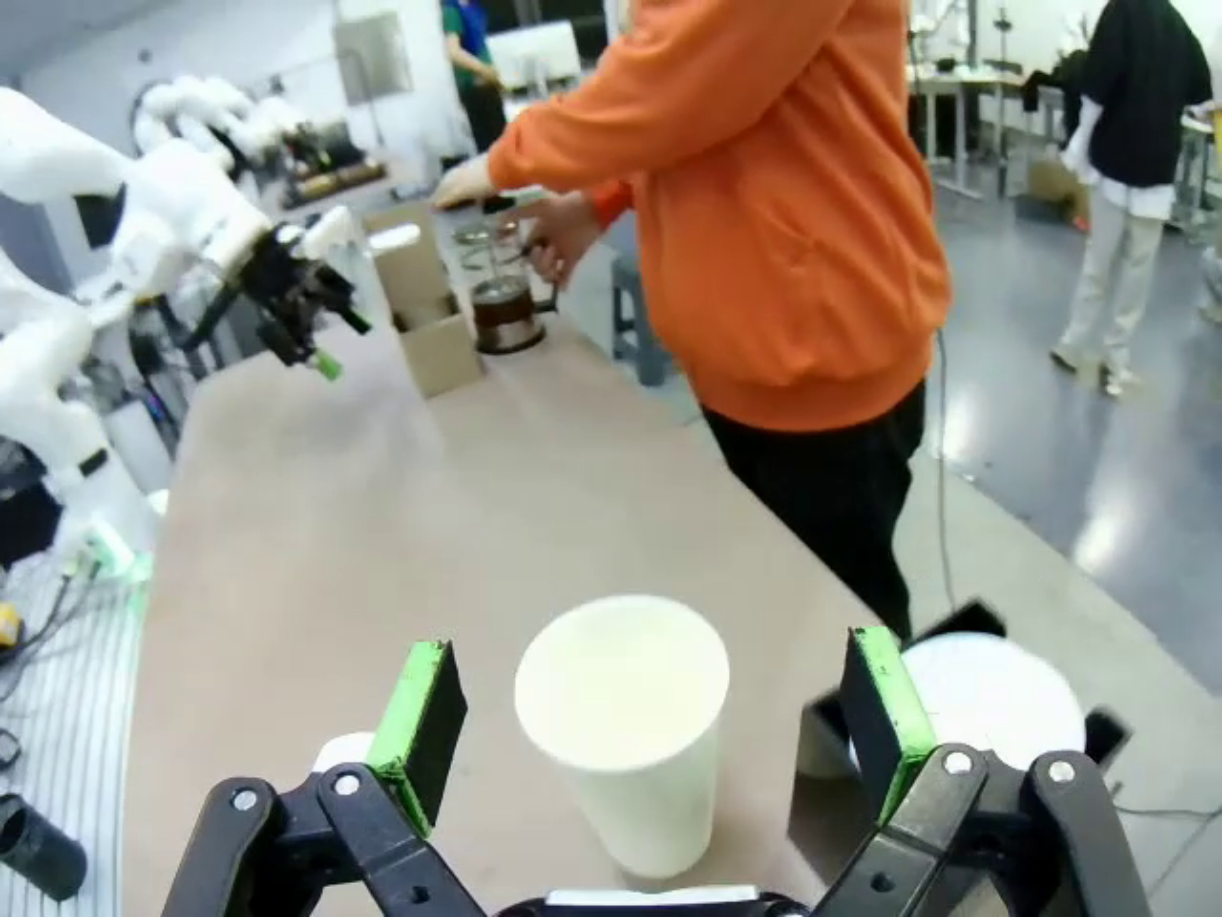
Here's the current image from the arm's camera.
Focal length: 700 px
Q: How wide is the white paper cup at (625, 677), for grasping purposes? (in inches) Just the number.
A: 3
